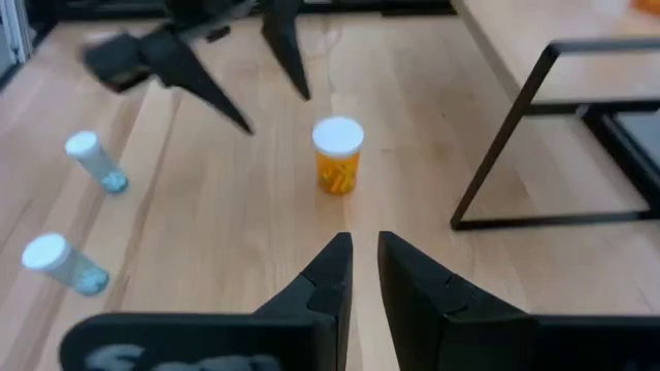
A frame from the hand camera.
Locate the bottle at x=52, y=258 relative to the gripper fingertips. Express the answer as x, y, z in inches on the camera axes x forward, y right, z down. (4.5, -7.9, 1.2)
